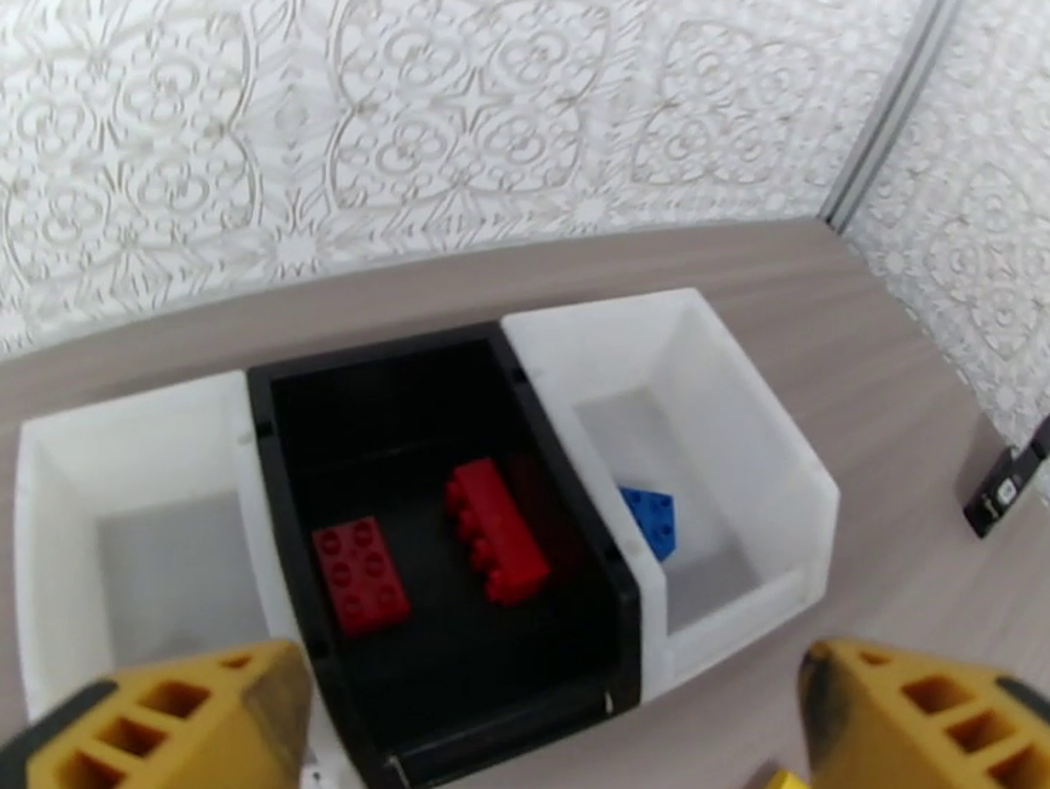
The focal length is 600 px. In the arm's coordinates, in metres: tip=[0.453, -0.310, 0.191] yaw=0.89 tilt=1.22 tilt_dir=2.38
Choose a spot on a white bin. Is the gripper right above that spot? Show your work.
White bin: pixel (130, 523)
Going straight down, the gripper lands at: (466, 759)
Error right in the picture ≈ -0.182 m
Error up in the picture ≈ 0.086 m
Picture right, in the arm's axes = (cos(yaw), sin(yaw)) = (cos(0.89), sin(0.89)) = (0.629, 0.777)
Picture up, in the arm's axes = (-sin(yaw), cos(yaw)) = (-0.777, 0.629)
Move = error right * picture right + error up * picture up = -0.182 * (0.629, 0.777) + 0.086 * (-0.777, 0.629) = (-0.181, -0.087) m
Target = tip + move = (0.453, -0.310) + (-0.181, -0.087) = (0.272, -0.397) m
Distance to move = sqrt((-0.181)^2 + (-0.087)^2) = 0.201 m
Lined up (within 0.02 m)? 0.201 >= 0.02, so no
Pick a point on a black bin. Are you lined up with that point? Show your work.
Black bin: pixel (303, 408)
Going straight down, the gripper lands at: (466, 759)
Error right in the picture ≈ -0.086 m
Error up in the picture ≈ 0.136 m
Picture right, in the arm's axes = (cos(yaw), sin(yaw)) = (cos(0.89), sin(0.89)) = (0.629, 0.777)
Picture up, in the arm's axes = (-sin(yaw), cos(yaw)) = (-0.777, 0.629)
Move = error right * picture right + error up * picture up = -0.086 * (0.629, 0.777) + 0.136 * (-0.777, 0.629) = (-0.160, 0.019) m
Target = tip + move = (0.453, -0.310) + (-0.160, 0.019) = (0.293, -0.291) m
Distance to move = sqrt((-0.160)^2 + 0.019^2) = 0.161 m
Lined up (within 0.02 m)? 0.161 >= 0.02, so no
